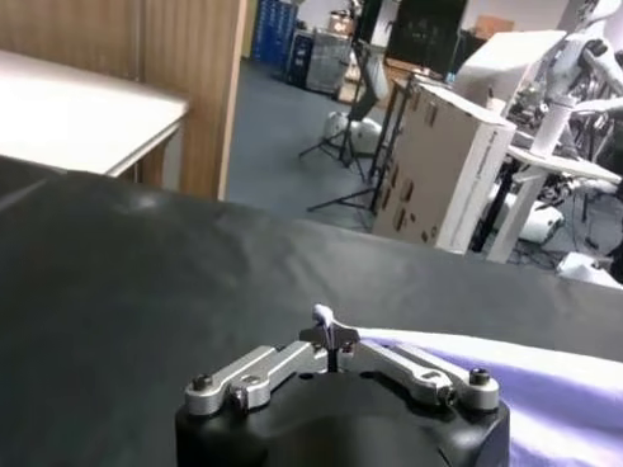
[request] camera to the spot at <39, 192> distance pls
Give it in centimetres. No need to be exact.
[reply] 48 cm
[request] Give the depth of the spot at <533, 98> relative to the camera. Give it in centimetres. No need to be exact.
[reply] 277 cm
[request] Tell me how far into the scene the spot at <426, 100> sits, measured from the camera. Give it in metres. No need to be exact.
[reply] 1.63 m
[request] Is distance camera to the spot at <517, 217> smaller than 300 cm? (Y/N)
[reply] Y
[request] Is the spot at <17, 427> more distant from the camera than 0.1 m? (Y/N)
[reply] Y
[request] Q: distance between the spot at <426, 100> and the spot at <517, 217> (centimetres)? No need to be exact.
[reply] 56 cm
